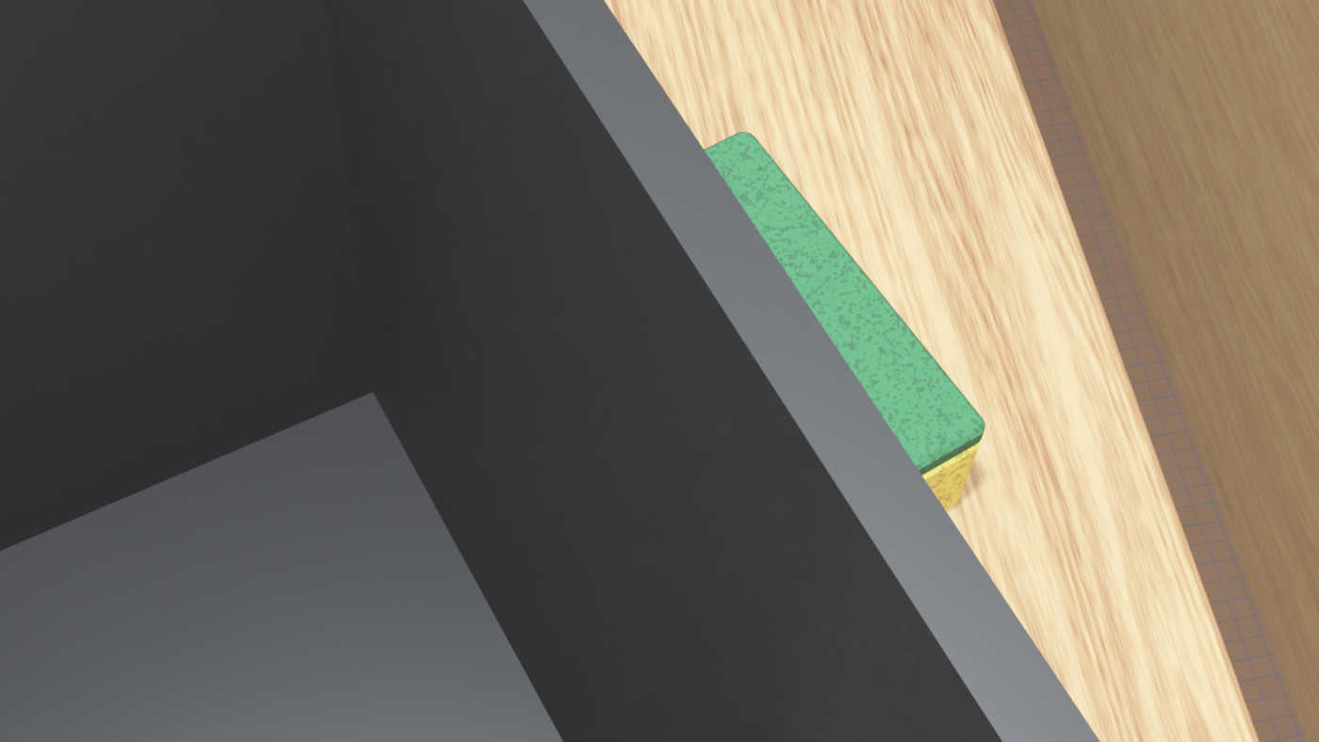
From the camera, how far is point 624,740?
397 mm

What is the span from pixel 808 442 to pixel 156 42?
0.559ft

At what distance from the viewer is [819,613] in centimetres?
26.4

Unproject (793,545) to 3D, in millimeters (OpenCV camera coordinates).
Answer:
(16, 21, 263)

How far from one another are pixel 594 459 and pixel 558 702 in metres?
0.120

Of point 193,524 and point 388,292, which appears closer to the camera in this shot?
point 388,292

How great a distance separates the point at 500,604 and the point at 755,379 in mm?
214

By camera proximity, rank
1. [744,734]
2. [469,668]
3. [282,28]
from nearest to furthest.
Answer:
[744,734] → [282,28] → [469,668]

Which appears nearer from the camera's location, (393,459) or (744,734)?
(744,734)

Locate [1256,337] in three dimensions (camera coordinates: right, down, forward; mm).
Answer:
(333, -19, 1224)

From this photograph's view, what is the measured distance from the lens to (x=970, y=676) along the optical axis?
0.753 feet

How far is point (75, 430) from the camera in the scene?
0.446 metres

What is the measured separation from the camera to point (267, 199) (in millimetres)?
416

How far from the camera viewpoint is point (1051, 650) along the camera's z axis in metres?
0.472

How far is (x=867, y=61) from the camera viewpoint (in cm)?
55.2

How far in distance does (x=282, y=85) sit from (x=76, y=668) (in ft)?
0.463

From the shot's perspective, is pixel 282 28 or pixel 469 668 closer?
pixel 282 28

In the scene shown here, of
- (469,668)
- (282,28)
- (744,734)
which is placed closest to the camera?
(744,734)

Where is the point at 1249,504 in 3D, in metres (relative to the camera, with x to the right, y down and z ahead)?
(0.341, 0.077, 1.268)

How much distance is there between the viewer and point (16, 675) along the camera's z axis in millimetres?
454

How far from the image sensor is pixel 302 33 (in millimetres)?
382

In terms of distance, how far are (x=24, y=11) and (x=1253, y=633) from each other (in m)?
1.047

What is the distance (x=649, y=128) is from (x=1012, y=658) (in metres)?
0.078
